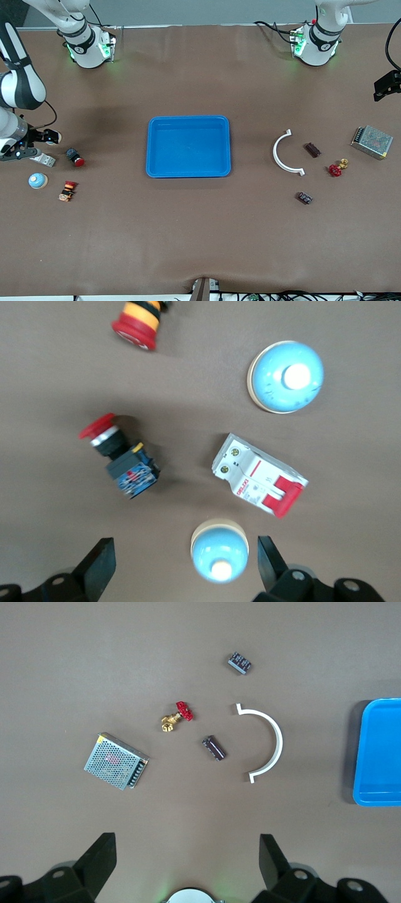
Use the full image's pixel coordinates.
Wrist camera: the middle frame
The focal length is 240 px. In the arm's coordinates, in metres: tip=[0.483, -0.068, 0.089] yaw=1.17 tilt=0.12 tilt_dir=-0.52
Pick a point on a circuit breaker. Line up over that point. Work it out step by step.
Circuit breaker: at (260, 483)
Going straight down, the gripper lands at: (192, 487)
Gap right in the image ≈ 0.056 m
Gap up in the image ≈ 0.029 m
Image right, in the arm's axes = (cos(yaw), sin(yaw)) = (cos(1.17), sin(1.17)) = (0.390, 0.921)
Image up, in the arm's axes = (-sin(yaw), cos(yaw)) = (-0.921, 0.390)
Move = gap right * image right + gap up * image up = 0.056 * (0.390, 0.921) + 0.029 * (-0.921, 0.390) = (-0.005, 0.063) m
Target = tip + move = (0.483, -0.068) + (-0.005, 0.063) = (0.478, -0.005) m
Distance to move = sqrt((-0.005)^2 + 0.063^2) = 0.063 m
Lined up before the move (within 0.02 m)? 0.063 >= 0.02, so no
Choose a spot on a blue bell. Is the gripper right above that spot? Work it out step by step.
Blue bell: at (219, 550)
Going straight down, the gripper lands at: (192, 487)
Gap right in the image ≈ 0.028 m
Gap up in the image ≈ -0.052 m
Image right, in the arm's axes = (cos(yaw), sin(yaw)) = (cos(1.17), sin(1.17)) = (0.390, 0.921)
Image up, in the arm's axes = (-sin(yaw), cos(yaw)) = (-0.921, 0.390)
Move = gap right * image right + gap up * image up = 0.028 * (0.390, 0.921) + (-0.052) * (-0.921, 0.390) = (0.059, 0.006) m
Target = tip + move = (0.483, -0.068) + (0.059, 0.006) = (0.542, -0.062) m
Distance to move = sqrt(0.059^2 + 0.006^2) = 0.059 m
Lined up (within 0.02 m)? 0.059 >= 0.02, so no
